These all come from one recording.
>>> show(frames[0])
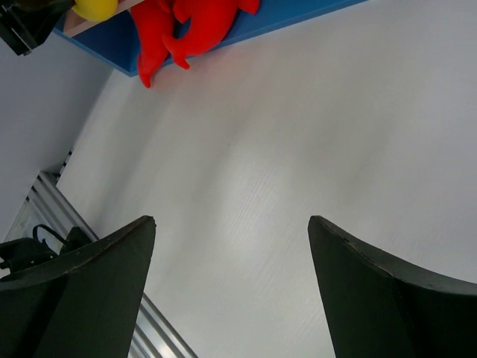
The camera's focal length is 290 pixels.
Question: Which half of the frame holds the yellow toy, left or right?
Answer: left

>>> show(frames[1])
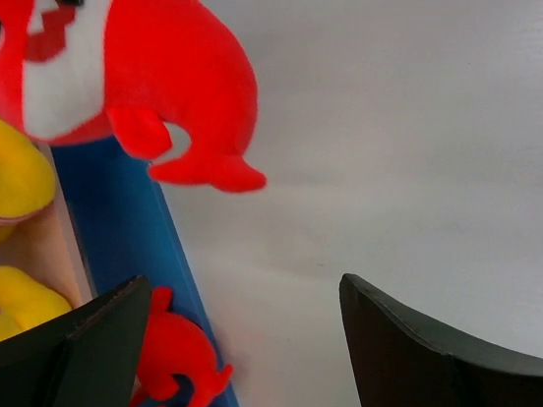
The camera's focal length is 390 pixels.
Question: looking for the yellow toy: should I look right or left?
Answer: left

